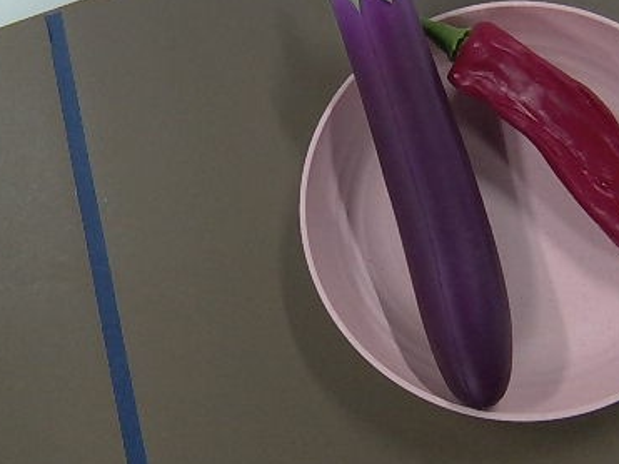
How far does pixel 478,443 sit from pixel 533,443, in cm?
approximately 2.5cm
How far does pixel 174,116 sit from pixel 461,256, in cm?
approximately 18.3cm
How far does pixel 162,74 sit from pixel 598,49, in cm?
approximately 23.1cm
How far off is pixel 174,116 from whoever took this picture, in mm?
approximately 427mm
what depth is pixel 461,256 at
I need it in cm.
approximately 33.7cm
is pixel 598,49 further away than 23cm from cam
yes
